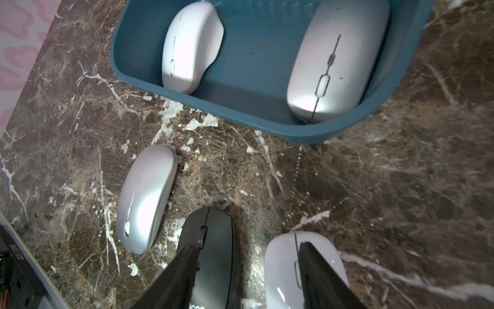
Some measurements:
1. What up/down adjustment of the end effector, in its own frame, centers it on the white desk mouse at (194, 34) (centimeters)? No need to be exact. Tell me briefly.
About 11 centimetres up.
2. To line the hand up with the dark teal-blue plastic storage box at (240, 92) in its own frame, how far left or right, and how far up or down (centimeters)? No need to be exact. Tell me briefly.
Move 1 centimetre left and 6 centimetres up.
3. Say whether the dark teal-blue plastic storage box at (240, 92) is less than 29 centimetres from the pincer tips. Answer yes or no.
Yes
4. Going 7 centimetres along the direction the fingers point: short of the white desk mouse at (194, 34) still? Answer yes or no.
Yes
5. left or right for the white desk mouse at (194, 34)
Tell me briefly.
My answer: left.
